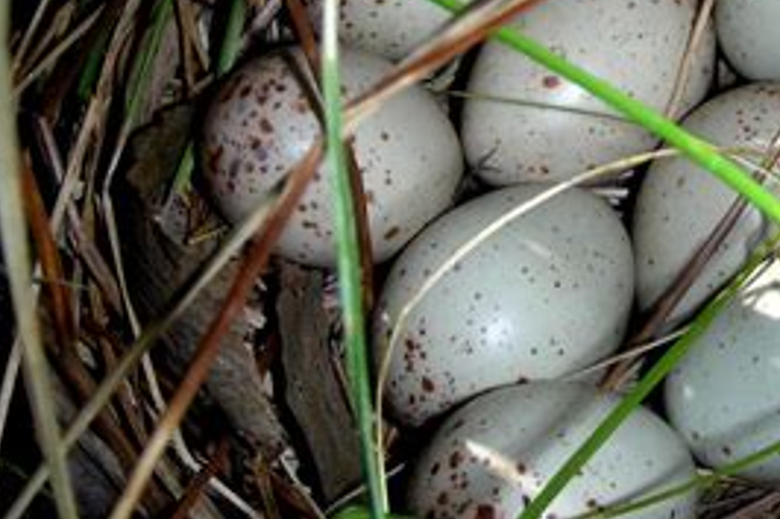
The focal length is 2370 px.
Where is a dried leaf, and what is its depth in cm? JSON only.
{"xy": [180, 271], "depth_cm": 30.7}
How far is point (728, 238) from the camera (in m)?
0.313
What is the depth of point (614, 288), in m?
0.311
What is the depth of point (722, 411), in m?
0.303
